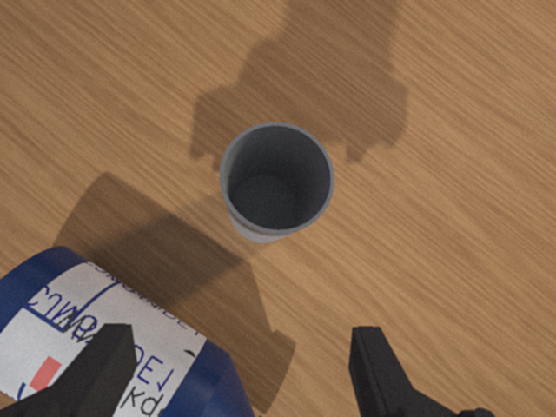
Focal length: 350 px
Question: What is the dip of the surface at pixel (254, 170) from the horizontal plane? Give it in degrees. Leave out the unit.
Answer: 88

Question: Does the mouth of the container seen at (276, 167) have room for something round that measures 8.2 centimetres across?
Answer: No.

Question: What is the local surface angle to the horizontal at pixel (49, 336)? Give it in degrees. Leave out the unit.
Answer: 9

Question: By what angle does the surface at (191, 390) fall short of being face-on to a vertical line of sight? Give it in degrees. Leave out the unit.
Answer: 30

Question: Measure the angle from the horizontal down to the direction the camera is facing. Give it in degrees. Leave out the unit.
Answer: 77

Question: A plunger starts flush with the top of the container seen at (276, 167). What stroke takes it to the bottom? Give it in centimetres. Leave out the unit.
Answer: 6.9

